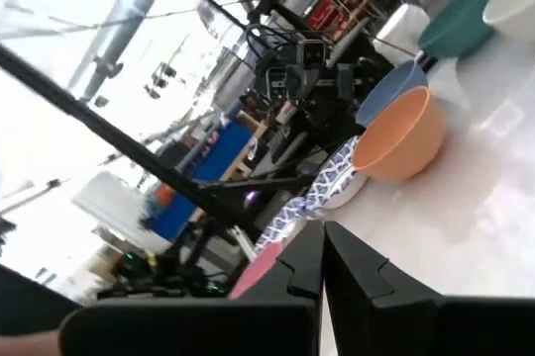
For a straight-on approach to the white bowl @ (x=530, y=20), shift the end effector 10.6in to the right and 4.0in up.
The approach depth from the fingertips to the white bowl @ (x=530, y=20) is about 12.8in.
